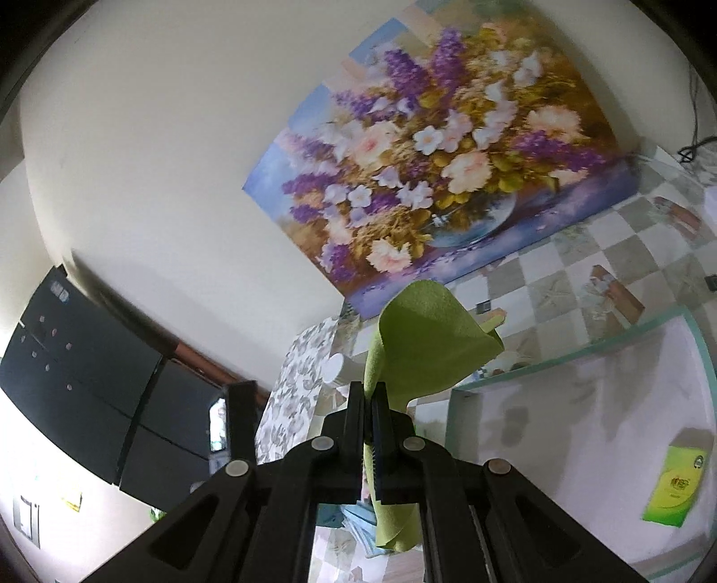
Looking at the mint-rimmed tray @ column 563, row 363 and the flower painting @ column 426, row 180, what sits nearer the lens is the mint-rimmed tray.
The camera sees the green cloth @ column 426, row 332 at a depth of 5.5 in.
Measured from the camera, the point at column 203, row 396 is 51.2 in away.
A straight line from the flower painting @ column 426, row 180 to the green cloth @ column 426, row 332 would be 12.1 in long.
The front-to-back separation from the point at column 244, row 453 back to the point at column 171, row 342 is 44.4 in.
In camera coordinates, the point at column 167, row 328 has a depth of 49.1 in.
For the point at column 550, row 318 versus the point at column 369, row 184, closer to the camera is the point at column 550, row 318.
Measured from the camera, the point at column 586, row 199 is 10.5 in away.
